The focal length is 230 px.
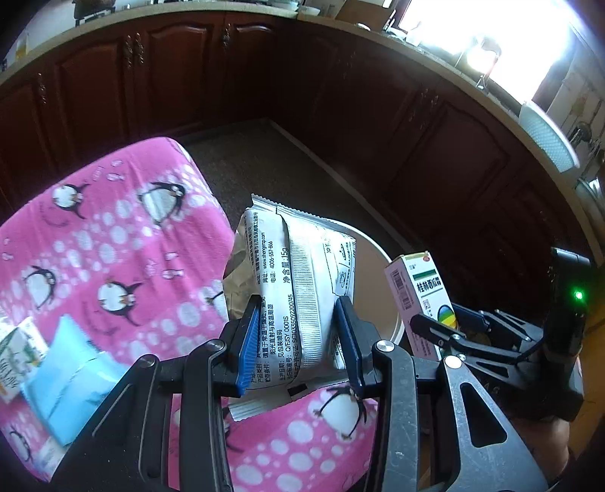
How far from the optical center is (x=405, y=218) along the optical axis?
0.968 metres

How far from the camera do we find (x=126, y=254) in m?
0.193

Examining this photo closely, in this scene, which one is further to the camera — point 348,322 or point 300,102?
point 300,102

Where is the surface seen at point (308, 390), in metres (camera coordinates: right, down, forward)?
(0.005, 0.074, 0.104)

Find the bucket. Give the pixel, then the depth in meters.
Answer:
(382,299), 0.407 meters

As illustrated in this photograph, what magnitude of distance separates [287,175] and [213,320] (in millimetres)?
1059

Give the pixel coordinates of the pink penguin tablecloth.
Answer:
(113, 242)

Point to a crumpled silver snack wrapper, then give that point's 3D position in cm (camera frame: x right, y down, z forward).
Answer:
(291,287), at (-0.4, 1.9, 11.0)

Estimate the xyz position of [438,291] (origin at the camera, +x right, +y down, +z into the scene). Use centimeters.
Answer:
(12.7, 4.0, 18.3)

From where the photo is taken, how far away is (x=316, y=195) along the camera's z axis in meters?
1.119

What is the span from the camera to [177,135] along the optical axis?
1.006m

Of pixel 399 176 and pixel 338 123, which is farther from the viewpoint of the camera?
pixel 338 123

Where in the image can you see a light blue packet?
[72, 374]

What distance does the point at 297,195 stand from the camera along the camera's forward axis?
1.090 metres

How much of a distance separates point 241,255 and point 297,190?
3.334 feet

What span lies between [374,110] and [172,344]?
1.028 metres

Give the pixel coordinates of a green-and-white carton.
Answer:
(15,352)

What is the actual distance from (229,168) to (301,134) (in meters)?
0.457

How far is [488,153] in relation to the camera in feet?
1.827

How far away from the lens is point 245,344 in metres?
0.080

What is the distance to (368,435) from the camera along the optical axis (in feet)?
0.524

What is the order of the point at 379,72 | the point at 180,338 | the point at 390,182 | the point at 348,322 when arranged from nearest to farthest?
the point at 348,322, the point at 180,338, the point at 379,72, the point at 390,182
